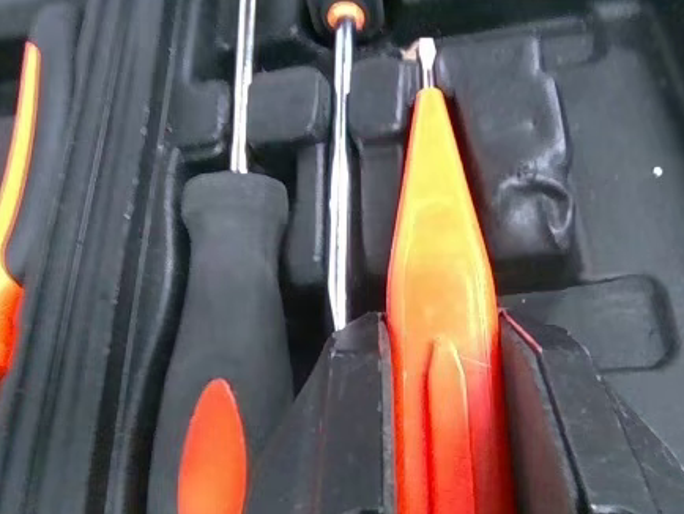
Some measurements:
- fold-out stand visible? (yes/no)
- no
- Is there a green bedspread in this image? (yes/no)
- no
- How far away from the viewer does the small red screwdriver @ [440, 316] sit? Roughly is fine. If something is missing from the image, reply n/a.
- ~9 cm
